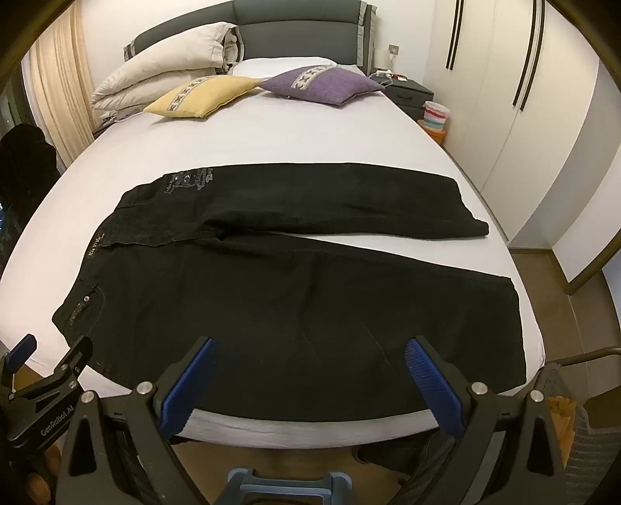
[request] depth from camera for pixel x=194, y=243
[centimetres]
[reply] about 30.3 cm
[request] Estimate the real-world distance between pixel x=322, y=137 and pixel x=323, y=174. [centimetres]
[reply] about 21.1 cm
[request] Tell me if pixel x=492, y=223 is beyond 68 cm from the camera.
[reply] no
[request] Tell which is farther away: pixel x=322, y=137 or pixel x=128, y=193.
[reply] pixel x=322, y=137
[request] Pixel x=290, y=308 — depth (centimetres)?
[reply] about 25.4 cm
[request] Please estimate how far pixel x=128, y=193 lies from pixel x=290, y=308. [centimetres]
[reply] about 43.8 cm
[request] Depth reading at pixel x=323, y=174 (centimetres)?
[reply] about 40.5 cm
